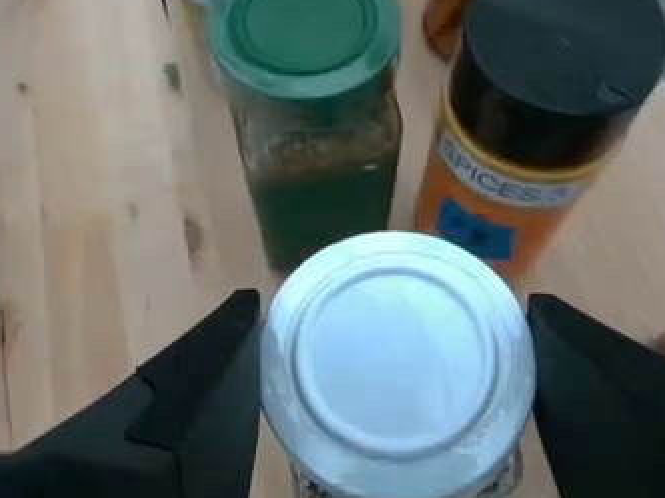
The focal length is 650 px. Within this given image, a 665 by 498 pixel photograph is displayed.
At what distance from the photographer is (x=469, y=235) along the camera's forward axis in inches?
7.37

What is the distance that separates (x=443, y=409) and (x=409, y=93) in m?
0.190

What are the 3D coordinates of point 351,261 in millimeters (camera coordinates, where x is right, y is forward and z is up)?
(3, 109, -2)

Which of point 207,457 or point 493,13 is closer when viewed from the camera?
point 207,457

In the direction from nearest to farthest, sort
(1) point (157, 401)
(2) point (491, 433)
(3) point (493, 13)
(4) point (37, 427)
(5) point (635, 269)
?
(1) point (157, 401) < (2) point (491, 433) < (3) point (493, 13) < (5) point (635, 269) < (4) point (37, 427)

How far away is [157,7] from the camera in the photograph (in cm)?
47.3

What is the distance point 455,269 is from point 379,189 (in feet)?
0.262

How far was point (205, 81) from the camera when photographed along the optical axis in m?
0.267

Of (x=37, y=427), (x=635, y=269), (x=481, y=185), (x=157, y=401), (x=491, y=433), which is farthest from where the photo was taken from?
(x=37, y=427)

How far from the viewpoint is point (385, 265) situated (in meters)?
0.108

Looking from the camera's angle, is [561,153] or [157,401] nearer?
[157,401]

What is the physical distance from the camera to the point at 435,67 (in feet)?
0.883

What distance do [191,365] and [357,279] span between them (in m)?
0.038

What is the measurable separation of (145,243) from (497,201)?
0.282m

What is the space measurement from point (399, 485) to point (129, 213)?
34.6 centimetres

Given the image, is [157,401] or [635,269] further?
[635,269]

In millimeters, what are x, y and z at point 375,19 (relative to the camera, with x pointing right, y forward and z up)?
(10, 144, 52)

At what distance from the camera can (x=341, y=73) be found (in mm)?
139

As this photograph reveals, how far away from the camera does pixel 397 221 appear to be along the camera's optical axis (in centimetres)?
24.2

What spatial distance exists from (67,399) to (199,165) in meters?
0.160

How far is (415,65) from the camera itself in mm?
270

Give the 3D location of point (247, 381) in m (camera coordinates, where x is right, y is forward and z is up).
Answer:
(-0.011, 0.086, -0.017)

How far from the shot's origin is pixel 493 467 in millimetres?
95
